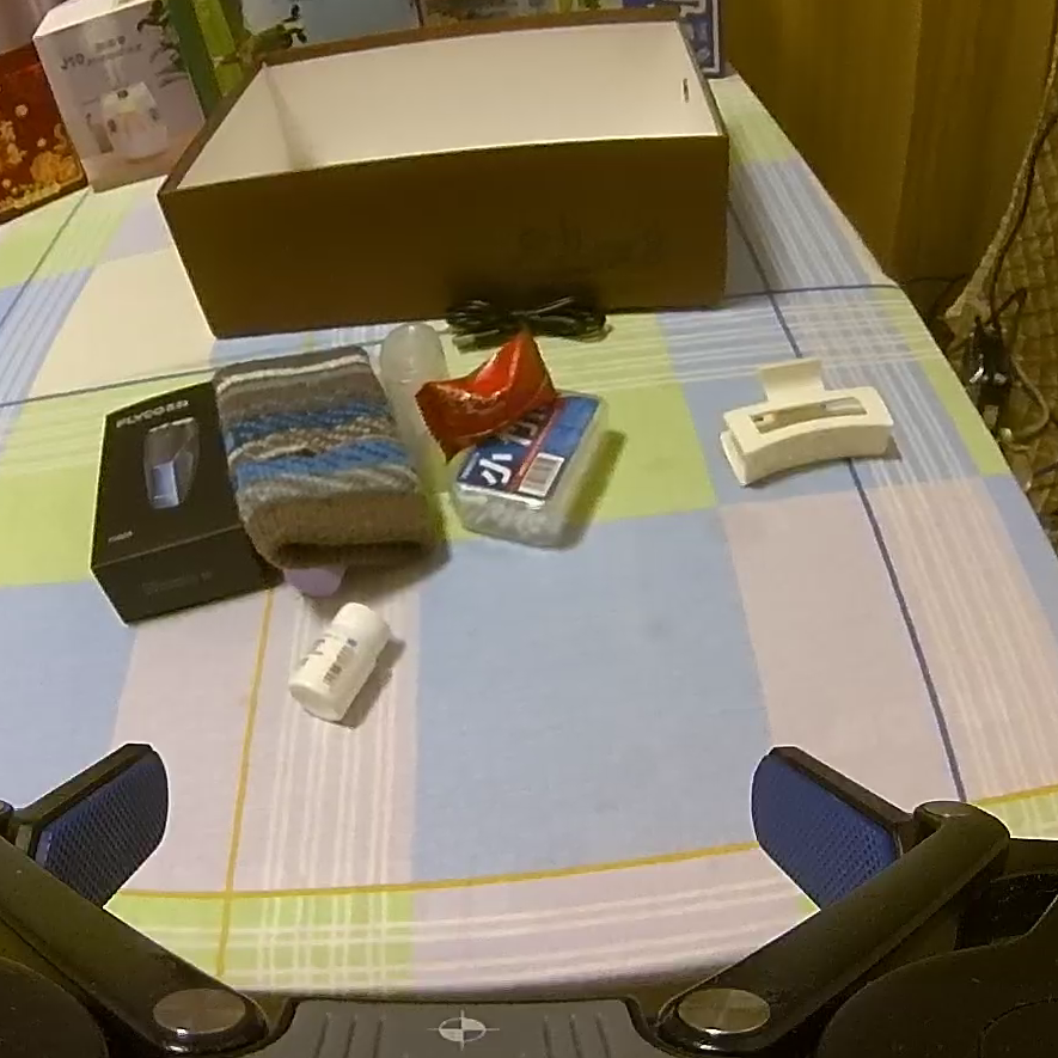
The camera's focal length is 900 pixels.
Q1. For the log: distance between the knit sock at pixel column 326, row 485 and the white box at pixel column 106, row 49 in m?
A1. 0.559

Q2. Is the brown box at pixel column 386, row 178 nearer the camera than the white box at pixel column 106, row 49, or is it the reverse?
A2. brown box

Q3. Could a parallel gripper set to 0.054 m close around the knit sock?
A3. no

